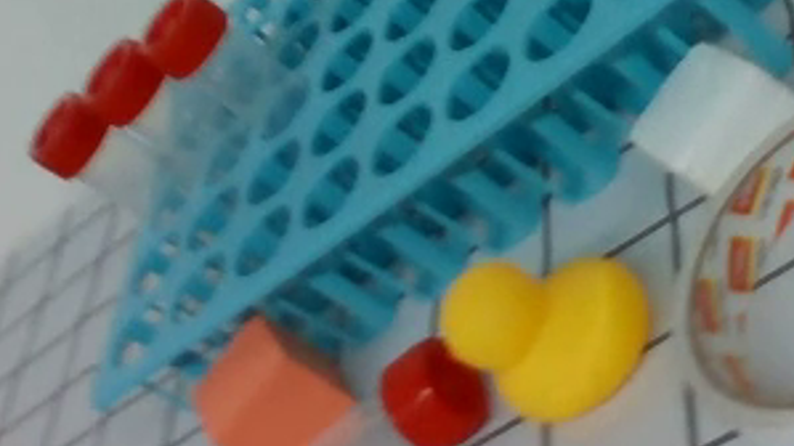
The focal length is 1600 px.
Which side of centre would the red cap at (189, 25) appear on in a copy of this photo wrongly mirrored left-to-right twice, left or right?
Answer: left
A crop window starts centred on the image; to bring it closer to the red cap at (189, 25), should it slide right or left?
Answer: left
